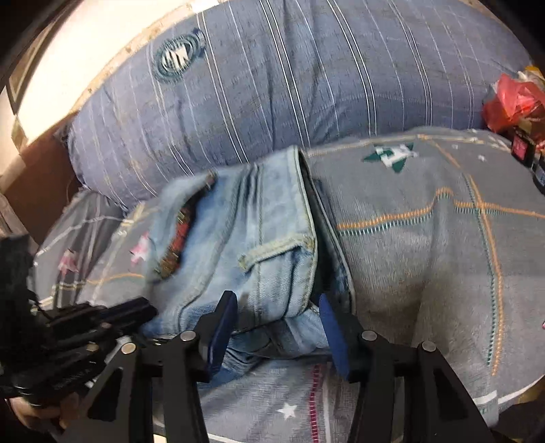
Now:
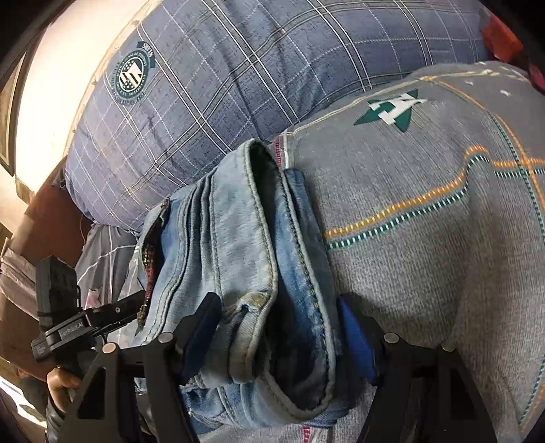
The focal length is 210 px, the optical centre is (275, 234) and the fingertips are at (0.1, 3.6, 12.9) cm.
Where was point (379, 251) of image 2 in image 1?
[373, 242]
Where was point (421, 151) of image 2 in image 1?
[407, 187]
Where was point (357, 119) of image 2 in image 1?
[364, 157]
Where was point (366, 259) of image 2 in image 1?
[364, 246]
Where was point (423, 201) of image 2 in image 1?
[404, 217]
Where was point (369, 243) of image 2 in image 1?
[366, 236]
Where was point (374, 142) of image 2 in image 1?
[375, 175]
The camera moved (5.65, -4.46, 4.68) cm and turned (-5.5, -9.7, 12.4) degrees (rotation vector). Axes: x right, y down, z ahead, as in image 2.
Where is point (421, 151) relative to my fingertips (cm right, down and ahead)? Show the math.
In image 1: (407, 187)
Lens distortion: noticeable, but triangulation still works here
With the camera's turn undone = (407, 187) rotated by (5.5, 9.7, -12.4) degrees = (450, 121)
Disparity in y = 121 - 151 = -30 px
Pixels from centre = 121 - 234 = -113 px
Depth = (focal length * move down - pixels from centre * move ahead) / disparity = (210 * (-4.46) - (-113) * 4.68) / (-30) = (-936.6 - (-528.84)) / (-30) = -407.76 / (-30) = 13.6 cm
Right of the camera ~ 12.5 cm
Down from the camera ~ -7.1 cm
Offset = (right, down, depth) - fingertips = (12.5, -7.1, 13.6) - (0.1, 3.6, 12.9) = (12.4, -10.7, 0.7) cm
Is that point where the fingertips would close? no
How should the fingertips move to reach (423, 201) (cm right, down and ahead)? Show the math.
In image 1: (404, 217)
Lens distortion: too large to triangulate
Depth by eye ~ 11.4 cm
Right of the camera ~ 10.0 cm
Down from the camera ~ -2.2 cm
Offset = (right, down, depth) - fingertips = (10.0, -2.2, 11.4) - (0.1, 3.6, 12.9) = (9.9, -5.8, -1.5) cm
Is that point where the fingertips would close? no
